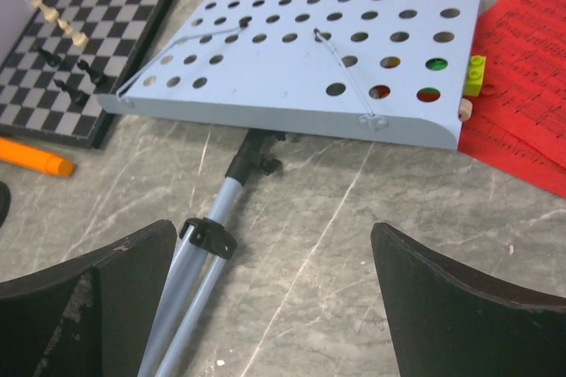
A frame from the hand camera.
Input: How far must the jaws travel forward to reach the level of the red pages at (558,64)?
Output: Something like 9in.
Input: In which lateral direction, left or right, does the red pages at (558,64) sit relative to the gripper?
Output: It's right for the red pages at (558,64).
